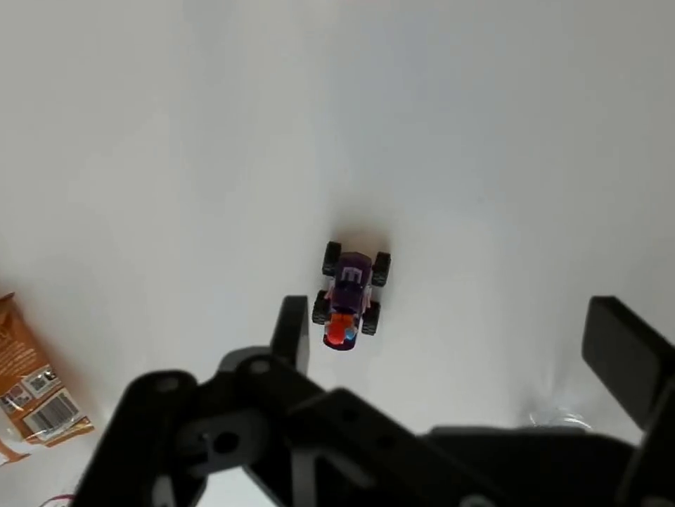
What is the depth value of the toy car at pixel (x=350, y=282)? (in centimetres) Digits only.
38
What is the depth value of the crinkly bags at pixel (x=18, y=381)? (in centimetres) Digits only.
44
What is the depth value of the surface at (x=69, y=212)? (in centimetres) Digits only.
45
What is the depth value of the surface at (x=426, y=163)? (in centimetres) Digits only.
41
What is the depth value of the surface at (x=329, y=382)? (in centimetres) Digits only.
44
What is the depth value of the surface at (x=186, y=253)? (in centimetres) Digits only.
44
